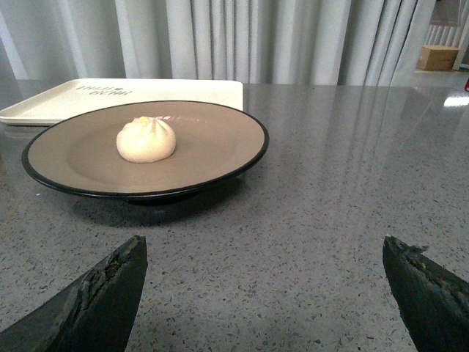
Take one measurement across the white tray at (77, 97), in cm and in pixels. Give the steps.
Real size ≈ 41.6 cm
Edge pixels: (12, 106), (242, 87)
Apparent size = √((242 - 12)² + (106 - 87)²) = 231 px
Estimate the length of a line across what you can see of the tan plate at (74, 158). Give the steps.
Real size ≈ 20.7 cm
Edge pixels: (23, 160), (267, 141)
Apparent size = √((267 - 23)² + (160 - 141)²) = 245 px
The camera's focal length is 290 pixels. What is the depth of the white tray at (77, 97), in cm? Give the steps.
Depth = focal length · real size / apparent size = 290 · 41.6 / 231 = 52.2 cm
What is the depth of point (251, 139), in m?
0.288
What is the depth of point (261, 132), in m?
0.294
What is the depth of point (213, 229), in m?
0.238
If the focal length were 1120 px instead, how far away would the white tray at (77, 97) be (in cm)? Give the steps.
Depth = focal length · real size / apparent size = 1120 · 41.6 / 231 = 201.7 cm
